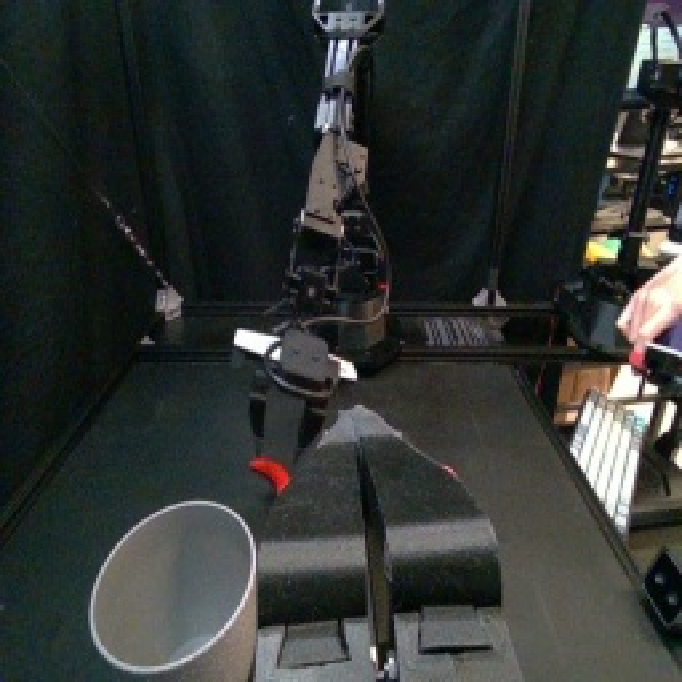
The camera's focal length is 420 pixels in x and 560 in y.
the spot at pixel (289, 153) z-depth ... 98 cm.
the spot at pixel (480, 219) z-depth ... 103 cm.
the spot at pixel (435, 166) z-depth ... 99 cm.
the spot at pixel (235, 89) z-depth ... 95 cm.
